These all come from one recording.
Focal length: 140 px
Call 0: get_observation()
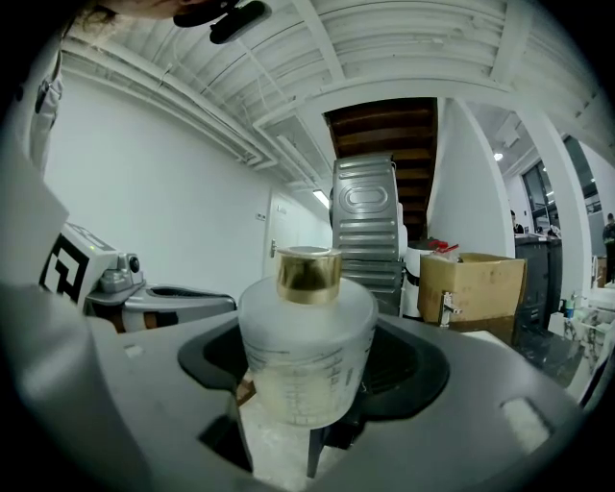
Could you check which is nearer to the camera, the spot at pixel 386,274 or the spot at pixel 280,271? spot at pixel 280,271
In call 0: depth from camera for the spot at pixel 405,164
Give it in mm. 1516
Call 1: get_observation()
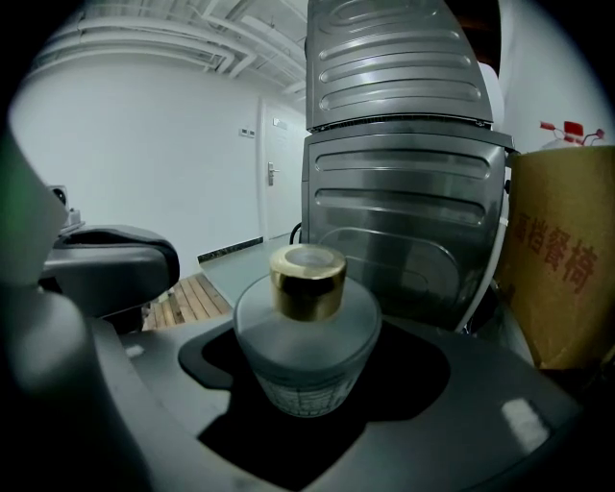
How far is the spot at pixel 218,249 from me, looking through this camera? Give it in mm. 1559
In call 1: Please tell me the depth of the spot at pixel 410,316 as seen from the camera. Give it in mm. 319
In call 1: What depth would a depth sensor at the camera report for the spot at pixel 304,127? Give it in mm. 2049
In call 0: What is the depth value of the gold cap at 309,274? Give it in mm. 71
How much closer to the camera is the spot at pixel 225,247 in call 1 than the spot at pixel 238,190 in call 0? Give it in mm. 250
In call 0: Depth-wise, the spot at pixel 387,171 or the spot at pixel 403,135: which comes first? spot at pixel 387,171
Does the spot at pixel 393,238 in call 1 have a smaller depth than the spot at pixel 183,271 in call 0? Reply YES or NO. YES
